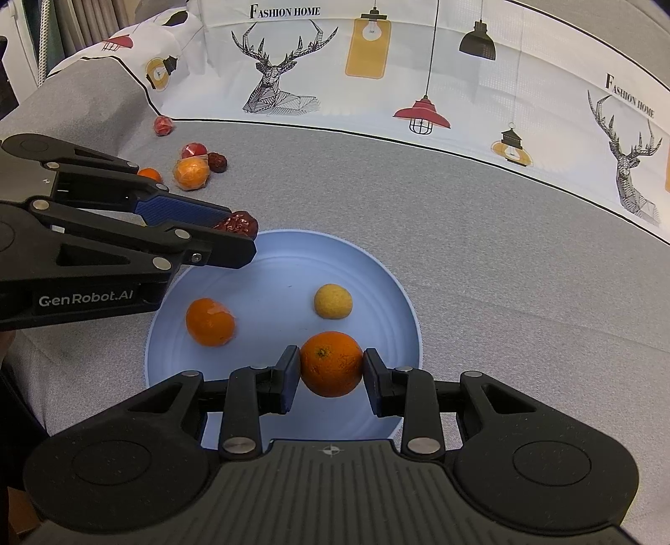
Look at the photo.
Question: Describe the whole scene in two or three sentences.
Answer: Two black grippers are working over a blue plate on a table with a grey covering, and one of them holds an orange fruit while the other holds a wrinkled dark red fruit. A smaller orange fruit and a yellowish round item are on the plate, and a few more small red and orange items lie on the table beyond it. A white cloth printed with deer, hanging lamps and the words "Fashion Home" runs along the far side.

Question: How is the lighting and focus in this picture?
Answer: Evenly lit and mostly sharp.

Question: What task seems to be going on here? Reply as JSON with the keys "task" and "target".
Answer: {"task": "moving small fruits with two grippers, likely gathering them on a plate", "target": "blue plate"}

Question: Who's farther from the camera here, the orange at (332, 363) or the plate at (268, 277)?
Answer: The plate.

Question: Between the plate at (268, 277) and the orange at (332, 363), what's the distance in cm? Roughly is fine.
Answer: 13 cm.

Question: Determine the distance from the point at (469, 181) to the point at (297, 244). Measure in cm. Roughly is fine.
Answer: 22 cm.

